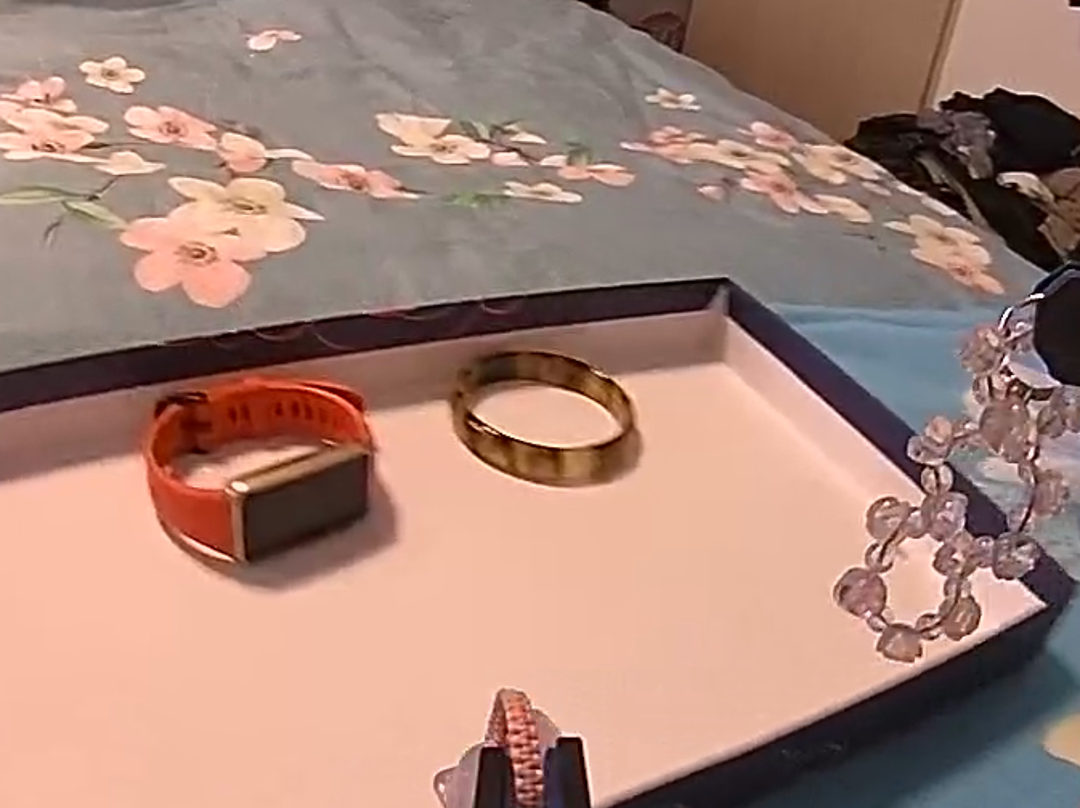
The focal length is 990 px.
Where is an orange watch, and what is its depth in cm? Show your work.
Location: (265, 510)
Edge pixels: (151, 493), (373, 441)
Apparent size = √((373 - 151)² + (493 - 441)²) = 228 px
Physical size ≈ 6.1 cm
Distance = focal length · physical size / apparent size = 990 · 6.1 / 228 = 26.5 cm
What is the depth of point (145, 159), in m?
0.585
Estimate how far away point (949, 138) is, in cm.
156.3
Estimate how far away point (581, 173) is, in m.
0.775
